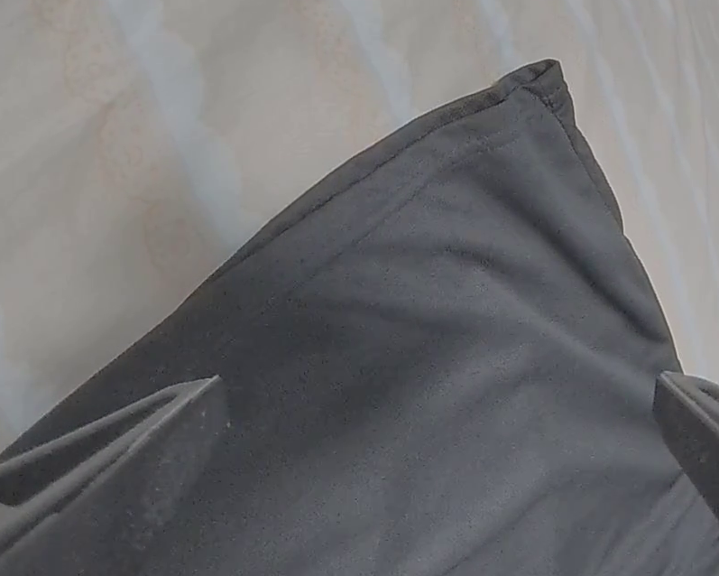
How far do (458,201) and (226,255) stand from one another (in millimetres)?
88

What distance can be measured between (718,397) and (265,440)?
0.392 ft

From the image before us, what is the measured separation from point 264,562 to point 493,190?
0.158 metres

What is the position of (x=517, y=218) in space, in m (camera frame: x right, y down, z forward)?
(0.067, -0.028, 0.191)

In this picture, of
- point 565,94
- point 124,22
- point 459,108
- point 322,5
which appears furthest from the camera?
point 565,94

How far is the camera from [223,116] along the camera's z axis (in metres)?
0.134

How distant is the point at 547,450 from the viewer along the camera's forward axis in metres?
0.215

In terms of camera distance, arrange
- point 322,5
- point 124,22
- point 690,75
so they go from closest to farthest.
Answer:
point 124,22 < point 322,5 < point 690,75

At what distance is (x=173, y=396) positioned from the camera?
9.6 centimetres

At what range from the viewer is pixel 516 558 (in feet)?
0.697

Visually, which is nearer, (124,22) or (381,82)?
(124,22)

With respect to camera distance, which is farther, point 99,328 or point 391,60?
point 391,60

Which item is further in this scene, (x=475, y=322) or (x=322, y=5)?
(x=475, y=322)

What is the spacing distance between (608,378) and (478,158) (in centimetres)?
14.4

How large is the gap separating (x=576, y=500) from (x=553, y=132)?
194 mm

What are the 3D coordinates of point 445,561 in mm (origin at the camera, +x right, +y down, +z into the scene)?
(31, 115, 188)

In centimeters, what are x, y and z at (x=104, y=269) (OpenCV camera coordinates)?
(-6.9, -0.2, 12.3)

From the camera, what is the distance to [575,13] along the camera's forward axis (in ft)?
0.726

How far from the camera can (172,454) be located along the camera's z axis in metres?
0.090

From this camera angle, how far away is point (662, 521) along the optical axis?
0.952 feet

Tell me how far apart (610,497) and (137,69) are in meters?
0.310

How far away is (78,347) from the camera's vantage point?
12.2 cm

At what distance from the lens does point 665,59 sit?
28.8cm
